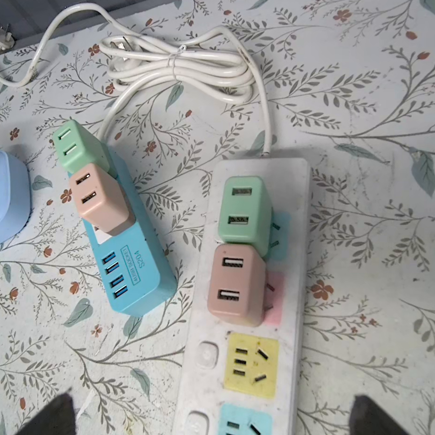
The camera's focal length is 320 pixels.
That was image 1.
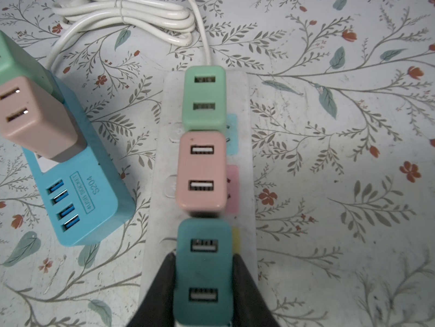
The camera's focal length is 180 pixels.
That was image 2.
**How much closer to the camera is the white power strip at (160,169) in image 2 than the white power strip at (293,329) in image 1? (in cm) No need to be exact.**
6

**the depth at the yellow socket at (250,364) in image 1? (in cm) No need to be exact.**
21

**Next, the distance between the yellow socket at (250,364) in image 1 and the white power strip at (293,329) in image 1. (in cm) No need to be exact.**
4

